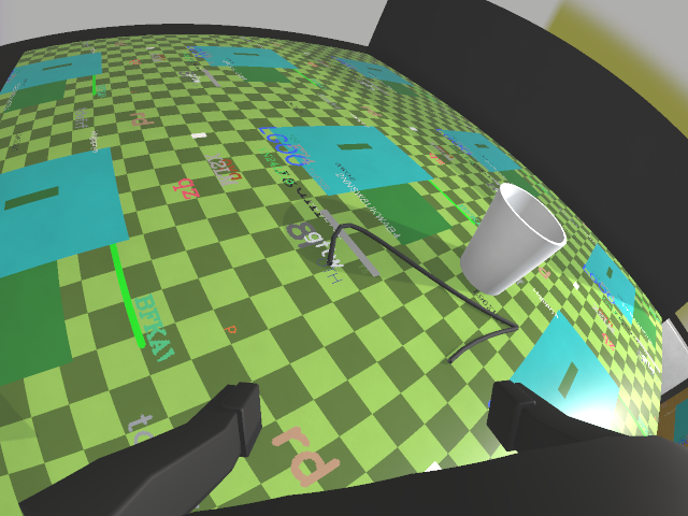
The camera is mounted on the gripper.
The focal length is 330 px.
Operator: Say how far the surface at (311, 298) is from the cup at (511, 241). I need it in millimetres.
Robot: 153 mm
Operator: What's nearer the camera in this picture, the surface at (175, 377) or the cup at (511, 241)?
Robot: the surface at (175, 377)
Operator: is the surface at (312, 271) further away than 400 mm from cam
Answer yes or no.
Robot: no
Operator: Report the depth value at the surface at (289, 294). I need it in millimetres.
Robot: 206 mm
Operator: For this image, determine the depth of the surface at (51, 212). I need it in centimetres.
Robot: 17.2 cm
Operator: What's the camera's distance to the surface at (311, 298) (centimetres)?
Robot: 20.9 cm
